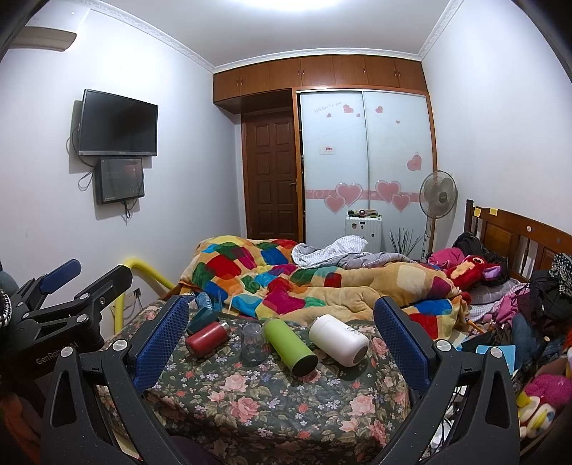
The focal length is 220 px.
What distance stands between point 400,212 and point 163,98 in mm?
2601

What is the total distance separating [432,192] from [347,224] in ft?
2.820

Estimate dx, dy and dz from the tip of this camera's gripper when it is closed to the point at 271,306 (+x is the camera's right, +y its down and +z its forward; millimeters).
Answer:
(-31, 230, 695)

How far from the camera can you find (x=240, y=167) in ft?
10.174

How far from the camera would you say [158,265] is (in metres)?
1.652

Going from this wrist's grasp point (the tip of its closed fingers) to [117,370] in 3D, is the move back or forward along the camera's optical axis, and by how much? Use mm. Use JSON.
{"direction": "back", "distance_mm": 74}

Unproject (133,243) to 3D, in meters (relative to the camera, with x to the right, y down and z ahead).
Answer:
(-1.076, 0.047, 1.384)

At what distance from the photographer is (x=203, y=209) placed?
2.328 metres

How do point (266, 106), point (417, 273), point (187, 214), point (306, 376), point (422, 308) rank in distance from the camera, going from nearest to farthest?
point (306, 376) < point (422, 308) < point (417, 273) < point (187, 214) < point (266, 106)

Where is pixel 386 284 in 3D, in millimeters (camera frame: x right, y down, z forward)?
(426, 189, 792)

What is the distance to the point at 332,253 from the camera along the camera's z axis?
1227 mm

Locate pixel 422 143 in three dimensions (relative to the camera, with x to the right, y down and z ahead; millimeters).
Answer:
(1540, -1004, 1860)

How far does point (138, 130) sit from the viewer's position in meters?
1.244

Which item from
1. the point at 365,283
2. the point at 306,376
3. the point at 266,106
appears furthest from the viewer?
the point at 266,106

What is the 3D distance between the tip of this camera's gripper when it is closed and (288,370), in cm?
41.1

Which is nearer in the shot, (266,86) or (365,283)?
(365,283)

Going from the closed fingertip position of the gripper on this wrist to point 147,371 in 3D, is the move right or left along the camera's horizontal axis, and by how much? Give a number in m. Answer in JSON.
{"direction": "left", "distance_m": 0.057}

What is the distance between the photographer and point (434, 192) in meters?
1.510

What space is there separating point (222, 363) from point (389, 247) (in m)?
2.202

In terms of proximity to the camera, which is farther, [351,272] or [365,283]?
[351,272]

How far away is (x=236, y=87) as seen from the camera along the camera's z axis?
7.223 ft

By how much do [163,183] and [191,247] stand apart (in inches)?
28.52

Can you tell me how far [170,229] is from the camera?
181.2 cm

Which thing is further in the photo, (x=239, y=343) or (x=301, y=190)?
(x=301, y=190)

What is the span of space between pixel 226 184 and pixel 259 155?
24.92 inches

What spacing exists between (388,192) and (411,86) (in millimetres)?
1307

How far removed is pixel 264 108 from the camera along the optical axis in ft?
9.074
